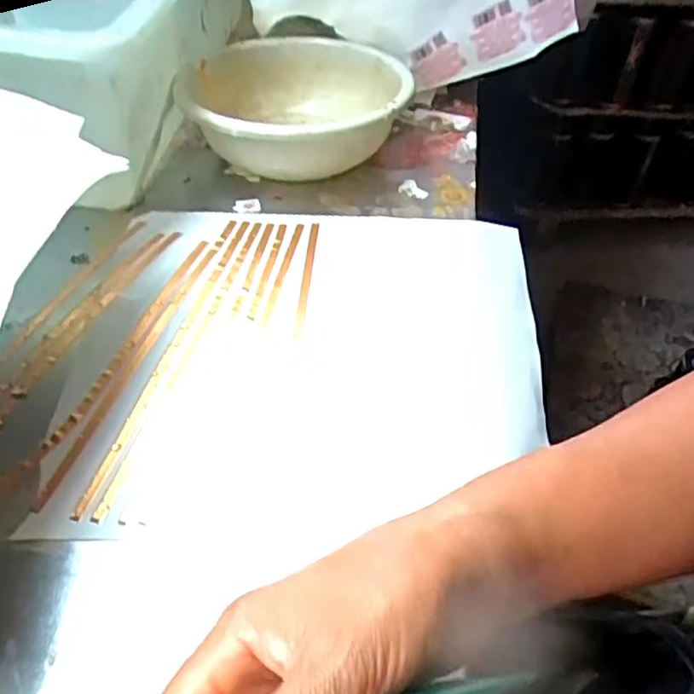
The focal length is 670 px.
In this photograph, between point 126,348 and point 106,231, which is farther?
point 106,231

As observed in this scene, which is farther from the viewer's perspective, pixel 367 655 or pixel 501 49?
pixel 501 49

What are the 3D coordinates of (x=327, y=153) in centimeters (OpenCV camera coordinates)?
(-1.5, -15.1, 52.5)

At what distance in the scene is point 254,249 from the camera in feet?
1.603

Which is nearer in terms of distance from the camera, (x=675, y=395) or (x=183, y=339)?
(x=675, y=395)

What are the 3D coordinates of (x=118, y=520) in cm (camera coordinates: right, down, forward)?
(-11.7, 8.9, 34.5)

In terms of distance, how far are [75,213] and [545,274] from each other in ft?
3.709

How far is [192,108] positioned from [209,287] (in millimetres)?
154

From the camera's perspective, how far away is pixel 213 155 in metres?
0.562

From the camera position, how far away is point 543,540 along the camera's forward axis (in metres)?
0.239

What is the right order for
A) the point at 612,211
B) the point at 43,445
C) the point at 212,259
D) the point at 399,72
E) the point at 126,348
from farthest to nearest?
1. the point at 612,211
2. the point at 399,72
3. the point at 212,259
4. the point at 126,348
5. the point at 43,445

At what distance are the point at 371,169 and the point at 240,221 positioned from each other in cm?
12.7

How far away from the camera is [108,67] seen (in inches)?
16.65

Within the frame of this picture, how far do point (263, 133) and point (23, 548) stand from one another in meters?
0.312

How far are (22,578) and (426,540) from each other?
0.215 metres

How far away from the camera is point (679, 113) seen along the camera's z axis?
4.223 ft

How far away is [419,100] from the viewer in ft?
2.087

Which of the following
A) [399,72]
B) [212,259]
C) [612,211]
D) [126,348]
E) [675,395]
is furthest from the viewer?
[612,211]

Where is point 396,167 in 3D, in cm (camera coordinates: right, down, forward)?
(4.2, -15.3, 57.3)

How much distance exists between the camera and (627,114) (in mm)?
1288

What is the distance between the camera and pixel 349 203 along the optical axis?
524 millimetres

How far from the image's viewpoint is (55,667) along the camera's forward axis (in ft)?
0.978

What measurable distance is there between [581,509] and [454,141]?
1.378 feet
